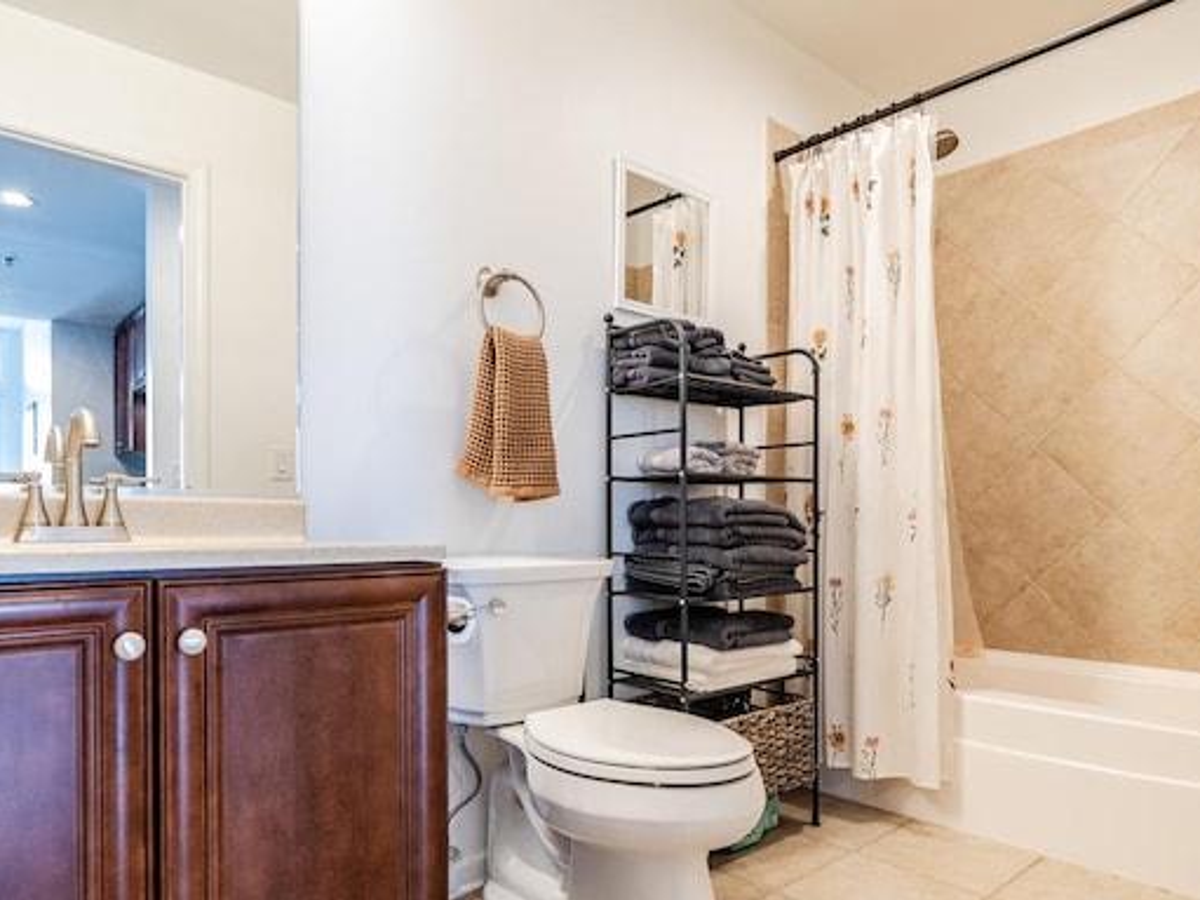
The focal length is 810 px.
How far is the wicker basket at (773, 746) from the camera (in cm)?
224.2
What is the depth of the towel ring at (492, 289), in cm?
199.3
